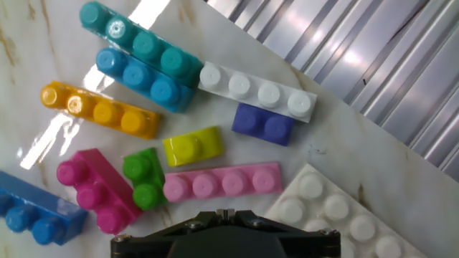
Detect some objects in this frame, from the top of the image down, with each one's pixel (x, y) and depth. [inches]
blue toy brick: [142, 44]; 12.5 in
corrugated metal panel: [396, 62]; 14.0 in
blue toy brick: [125, 69]; 12.7 in
white toy brick: [285, 100]; 13.1 in
yellow toy brick: [88, 105]; 13.7 in
blue toy brick: [250, 120]; 13.0 in
yellow toy brick: [206, 143]; 13.3 in
green toy brick: [143, 168]; 13.5 in
magenta toy brick: [260, 178]; 12.9 in
magenta toy brick: [100, 188]; 13.3 in
white toy brick: [311, 202]; 12.9 in
blue toy brick: [24, 206]; 13.7 in

